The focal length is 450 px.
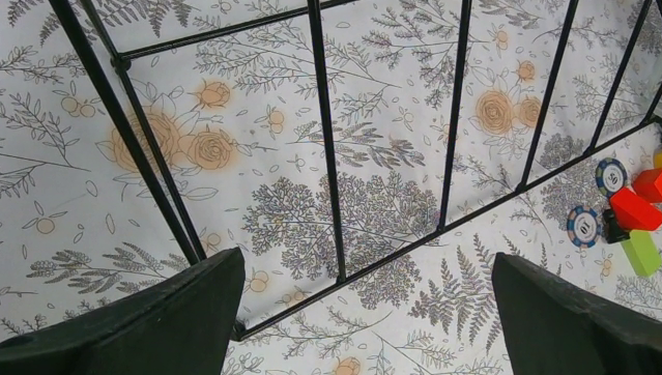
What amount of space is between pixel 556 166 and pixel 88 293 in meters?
0.388

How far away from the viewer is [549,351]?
9.8cm

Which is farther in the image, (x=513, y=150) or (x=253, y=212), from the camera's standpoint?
(x=513, y=150)

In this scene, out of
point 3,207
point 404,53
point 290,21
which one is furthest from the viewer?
point 404,53

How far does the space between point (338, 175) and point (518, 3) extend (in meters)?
0.242

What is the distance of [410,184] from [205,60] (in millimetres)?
177

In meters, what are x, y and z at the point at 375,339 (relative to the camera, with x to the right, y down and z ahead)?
(0.034, 0.116, 0.335)

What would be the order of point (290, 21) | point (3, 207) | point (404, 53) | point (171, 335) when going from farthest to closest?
point (404, 53)
point (290, 21)
point (3, 207)
point (171, 335)

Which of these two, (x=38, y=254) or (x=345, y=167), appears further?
(x=345, y=167)

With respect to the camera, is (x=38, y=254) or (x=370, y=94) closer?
(x=38, y=254)

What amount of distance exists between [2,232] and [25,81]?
3.67 inches

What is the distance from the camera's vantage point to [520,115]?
0.392 meters

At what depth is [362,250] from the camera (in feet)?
1.113

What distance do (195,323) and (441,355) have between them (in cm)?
28.5

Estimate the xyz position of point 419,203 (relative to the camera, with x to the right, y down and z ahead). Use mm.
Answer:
(72, 13, 356)

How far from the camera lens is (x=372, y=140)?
1.153ft

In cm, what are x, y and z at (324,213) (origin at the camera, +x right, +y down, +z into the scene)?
(-0.4, 2.0, 33.5)

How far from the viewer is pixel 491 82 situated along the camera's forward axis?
0.388m

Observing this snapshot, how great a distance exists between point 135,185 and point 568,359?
0.923 feet

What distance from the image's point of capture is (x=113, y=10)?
31.2cm

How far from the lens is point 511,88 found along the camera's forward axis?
392mm

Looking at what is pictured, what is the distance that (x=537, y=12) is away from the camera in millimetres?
410

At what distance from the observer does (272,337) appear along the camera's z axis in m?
0.316
